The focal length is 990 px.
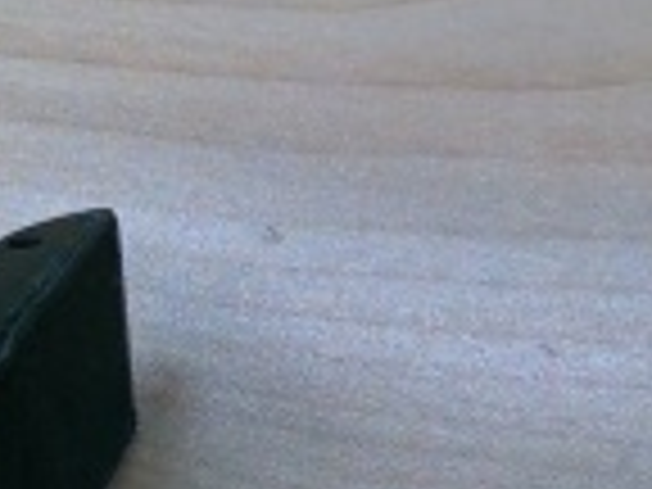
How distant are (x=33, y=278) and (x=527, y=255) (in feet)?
0.186

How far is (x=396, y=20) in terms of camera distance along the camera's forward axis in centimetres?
12.8

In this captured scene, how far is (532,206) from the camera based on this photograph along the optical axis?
114 mm

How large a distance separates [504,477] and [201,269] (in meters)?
0.041

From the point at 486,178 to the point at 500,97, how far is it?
0.040ft

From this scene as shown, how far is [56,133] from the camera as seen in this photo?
0.122m

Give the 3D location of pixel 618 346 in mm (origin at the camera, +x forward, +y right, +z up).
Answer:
(106, 32, -11)

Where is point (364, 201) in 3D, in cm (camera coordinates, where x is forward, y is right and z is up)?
(11.6, 0.5, 0.5)

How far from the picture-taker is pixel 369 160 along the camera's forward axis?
0.118m

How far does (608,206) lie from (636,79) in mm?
19

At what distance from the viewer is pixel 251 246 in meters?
0.114

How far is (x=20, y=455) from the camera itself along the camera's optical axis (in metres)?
0.072

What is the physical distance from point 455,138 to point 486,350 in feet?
0.091

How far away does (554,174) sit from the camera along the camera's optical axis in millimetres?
116

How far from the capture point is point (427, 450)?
0.101 meters

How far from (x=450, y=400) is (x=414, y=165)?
3.0cm

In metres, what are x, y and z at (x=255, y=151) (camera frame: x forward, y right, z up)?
(0.119, -0.008, 0.011)

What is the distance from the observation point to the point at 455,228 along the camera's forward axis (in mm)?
113
